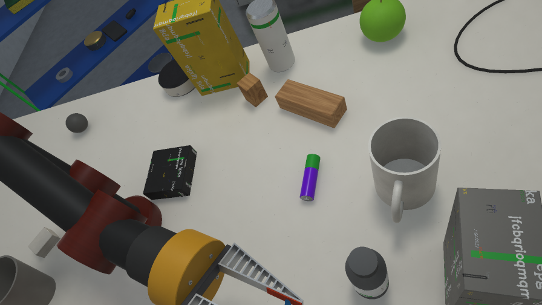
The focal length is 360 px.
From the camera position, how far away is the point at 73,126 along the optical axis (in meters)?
0.76

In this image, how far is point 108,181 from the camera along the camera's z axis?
0.49 meters

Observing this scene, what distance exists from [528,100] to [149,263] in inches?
21.32

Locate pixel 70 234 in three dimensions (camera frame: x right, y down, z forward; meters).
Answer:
(-0.227, 0.093, 0.404)

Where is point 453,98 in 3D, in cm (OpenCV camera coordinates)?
(27.8, -8.1, 54.3)

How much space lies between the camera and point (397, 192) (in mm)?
404

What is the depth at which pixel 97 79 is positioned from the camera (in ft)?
7.79

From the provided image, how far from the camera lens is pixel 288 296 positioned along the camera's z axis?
34.2 cm

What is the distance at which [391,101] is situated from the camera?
57.5cm

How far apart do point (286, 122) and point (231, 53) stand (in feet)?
0.51

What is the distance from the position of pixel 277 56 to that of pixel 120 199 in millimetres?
360

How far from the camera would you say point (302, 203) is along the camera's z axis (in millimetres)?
533

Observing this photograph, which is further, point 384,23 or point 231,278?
point 384,23

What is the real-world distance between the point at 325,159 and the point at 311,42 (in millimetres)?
270

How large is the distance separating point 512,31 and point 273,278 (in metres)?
0.54

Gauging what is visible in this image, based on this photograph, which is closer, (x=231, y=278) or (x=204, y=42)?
(x=231, y=278)

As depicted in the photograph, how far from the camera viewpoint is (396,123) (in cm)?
44.4

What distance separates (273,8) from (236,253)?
0.40m

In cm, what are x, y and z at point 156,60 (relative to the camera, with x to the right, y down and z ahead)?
(-56.0, -44.8, 174.4)

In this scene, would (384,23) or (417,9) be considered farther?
(417,9)

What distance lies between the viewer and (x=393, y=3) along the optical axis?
0.59 meters

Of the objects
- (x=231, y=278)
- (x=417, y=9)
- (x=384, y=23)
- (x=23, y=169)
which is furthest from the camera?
(x=417, y=9)

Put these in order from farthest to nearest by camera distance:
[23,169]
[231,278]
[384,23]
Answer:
[384,23] → [231,278] → [23,169]
